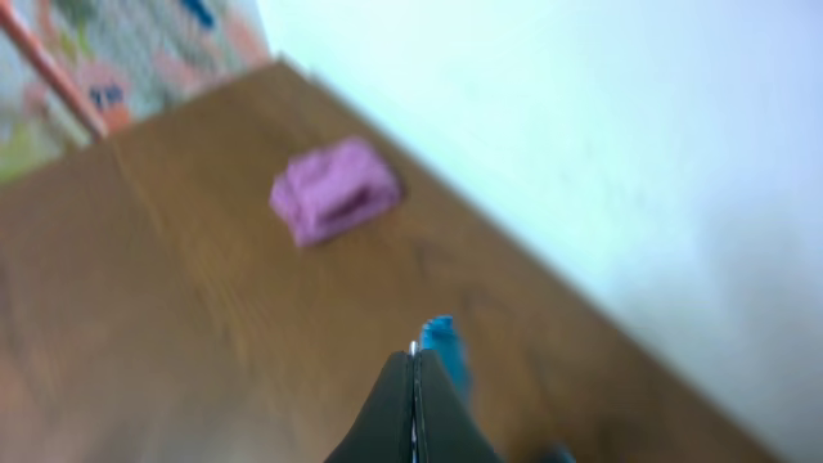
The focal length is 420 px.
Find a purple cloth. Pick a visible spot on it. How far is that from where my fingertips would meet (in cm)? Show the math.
Where the fingertips would meet: at (406, 382), depth ≈ 9.5 cm
Purple cloth: at (336, 188), depth ≈ 55.6 cm
Ahead = object depth - fingertip depth = 55.6 - 9.5 = 46.1 cm
Right of the fingertips ≈ -9.5 cm
Down from the fingertips ≈ -9.0 cm
Straight-line distance = √(ahead² + right² + down²) = √(46.1² + (-9.5)² + (-9.0)²) = 47.9 cm
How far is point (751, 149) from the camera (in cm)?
30.1
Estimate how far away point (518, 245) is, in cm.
55.3
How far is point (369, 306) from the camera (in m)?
0.51
